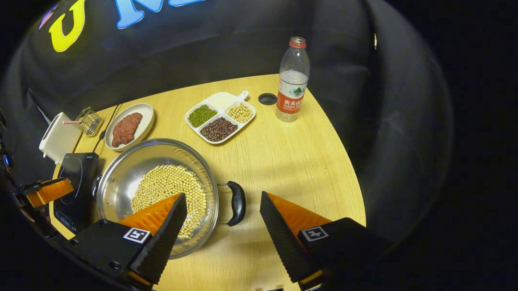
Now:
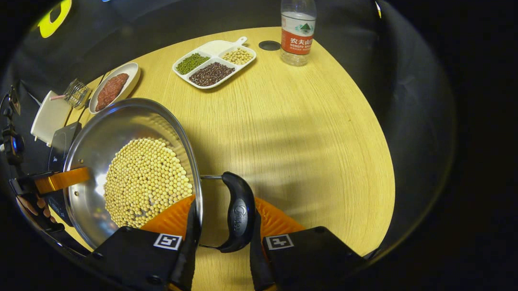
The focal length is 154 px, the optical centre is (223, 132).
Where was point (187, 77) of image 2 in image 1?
[198, 131]
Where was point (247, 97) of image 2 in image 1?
[247, 151]
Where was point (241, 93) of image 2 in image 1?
[241, 148]
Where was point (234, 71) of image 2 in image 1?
[237, 129]
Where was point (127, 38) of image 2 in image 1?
[140, 76]
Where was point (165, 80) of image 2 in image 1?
[178, 128]
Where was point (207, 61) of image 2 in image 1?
[215, 116]
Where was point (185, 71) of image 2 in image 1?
[196, 123]
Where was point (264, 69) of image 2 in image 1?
[261, 125]
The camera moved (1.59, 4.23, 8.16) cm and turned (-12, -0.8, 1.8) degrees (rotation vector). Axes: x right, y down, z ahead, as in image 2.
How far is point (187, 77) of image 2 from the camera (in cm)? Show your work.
In image 1: (198, 131)
Lens distortion: too large to triangulate
Depth by eye ≈ 28.5 cm
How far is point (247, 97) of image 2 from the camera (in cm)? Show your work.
In image 1: (247, 151)
Lens distortion: too large to triangulate
Depth by eye ≈ 24.9 cm
